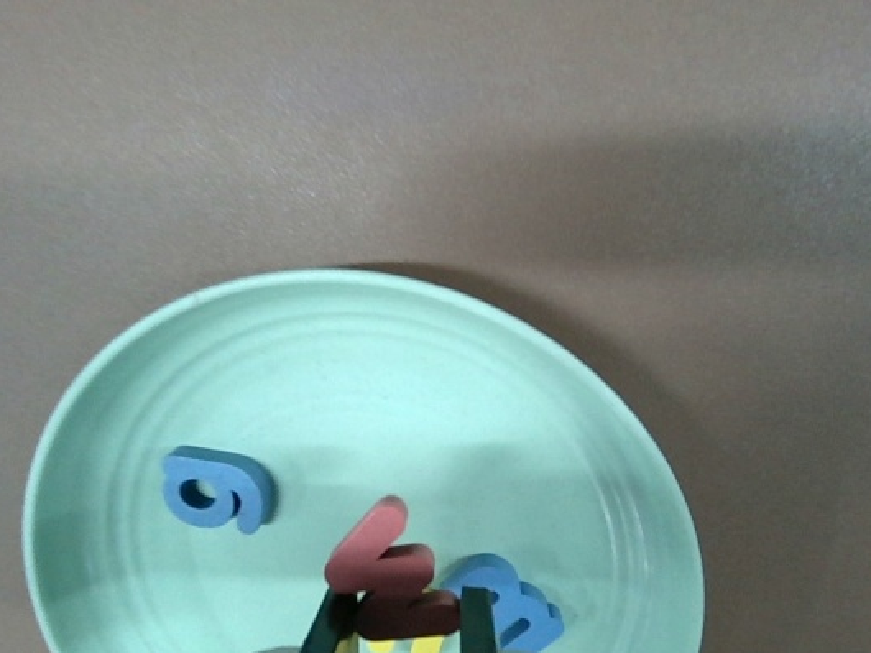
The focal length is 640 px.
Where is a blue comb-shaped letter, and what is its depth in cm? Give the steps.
Position in the image: (511, 604)
Opposite edges: (462, 559), (548, 645)
Size in the image = √((548 − 462)² + (645 − 559)²) = 122 px
Real size ≈ 3.9 cm
Distance = focal length × real size / size in the image = 640 × 3.9 / 122 = 20.5 cm
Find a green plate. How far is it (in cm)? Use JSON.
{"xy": [360, 379], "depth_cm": 18.5}
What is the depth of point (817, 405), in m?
0.18
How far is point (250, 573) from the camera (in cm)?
21.2
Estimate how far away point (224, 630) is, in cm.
22.0
